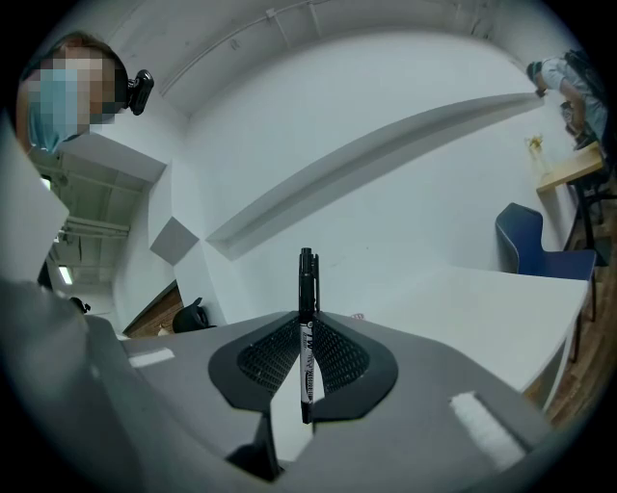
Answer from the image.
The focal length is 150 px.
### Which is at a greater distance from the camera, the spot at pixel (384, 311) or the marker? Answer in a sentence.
Of the two, the spot at pixel (384, 311) and the marker, the farther is the spot at pixel (384, 311).

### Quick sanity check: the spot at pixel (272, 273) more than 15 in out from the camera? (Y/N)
Y

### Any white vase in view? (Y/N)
N

